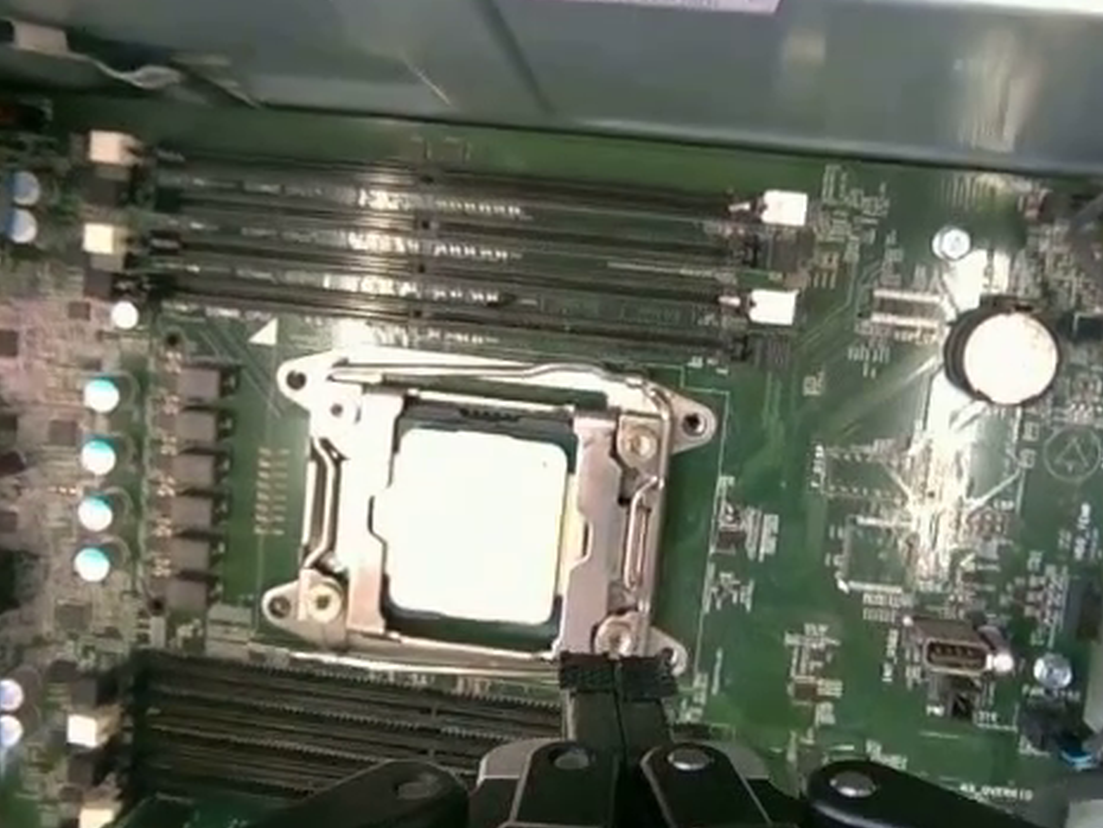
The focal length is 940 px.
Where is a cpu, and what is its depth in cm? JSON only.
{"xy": [477, 516], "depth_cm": 21.6}
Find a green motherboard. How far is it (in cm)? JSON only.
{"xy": [869, 492], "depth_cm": 21.7}
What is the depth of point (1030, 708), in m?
0.217
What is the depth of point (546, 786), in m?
0.104
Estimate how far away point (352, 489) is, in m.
0.221
